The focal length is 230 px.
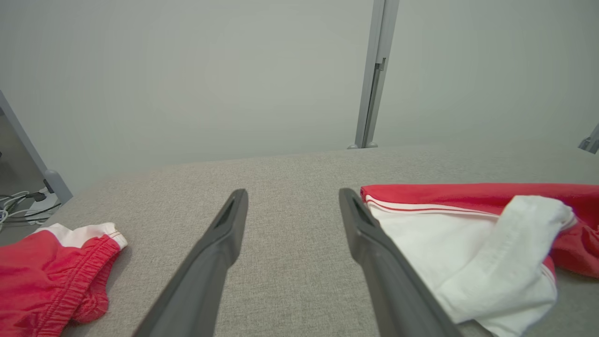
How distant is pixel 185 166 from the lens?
41.4cm

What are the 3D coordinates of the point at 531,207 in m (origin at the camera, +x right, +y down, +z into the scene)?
(0.185, 0.023, 0.176)

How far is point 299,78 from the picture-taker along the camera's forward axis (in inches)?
24.75

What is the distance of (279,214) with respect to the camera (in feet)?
0.939

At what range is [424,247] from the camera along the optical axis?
0.212 meters

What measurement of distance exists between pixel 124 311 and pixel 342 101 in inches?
26.08

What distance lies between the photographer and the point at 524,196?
185 mm

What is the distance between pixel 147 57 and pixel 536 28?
110.7cm

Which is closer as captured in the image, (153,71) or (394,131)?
(153,71)

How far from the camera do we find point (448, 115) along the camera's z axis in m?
0.767

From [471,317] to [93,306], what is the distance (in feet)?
0.973

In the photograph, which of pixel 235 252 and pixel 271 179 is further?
pixel 271 179

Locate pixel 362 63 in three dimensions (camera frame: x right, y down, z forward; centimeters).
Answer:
(17.4, -32.1, 63.4)

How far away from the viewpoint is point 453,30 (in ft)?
2.038

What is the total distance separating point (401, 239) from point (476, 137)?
852 millimetres

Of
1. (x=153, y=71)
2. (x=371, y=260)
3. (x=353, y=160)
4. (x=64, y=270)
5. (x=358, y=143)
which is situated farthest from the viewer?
(x=358, y=143)

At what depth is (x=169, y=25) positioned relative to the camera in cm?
51.7

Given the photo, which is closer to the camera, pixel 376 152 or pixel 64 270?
pixel 64 270

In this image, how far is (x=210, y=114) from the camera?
25.28 inches

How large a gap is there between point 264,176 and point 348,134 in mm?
455

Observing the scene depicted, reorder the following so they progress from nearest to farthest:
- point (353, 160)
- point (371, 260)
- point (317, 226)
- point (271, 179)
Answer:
point (371, 260) → point (317, 226) → point (271, 179) → point (353, 160)

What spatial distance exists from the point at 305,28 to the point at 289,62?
8.9cm

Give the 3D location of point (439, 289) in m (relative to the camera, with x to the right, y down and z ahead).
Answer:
(0.109, 0.087, 0.176)
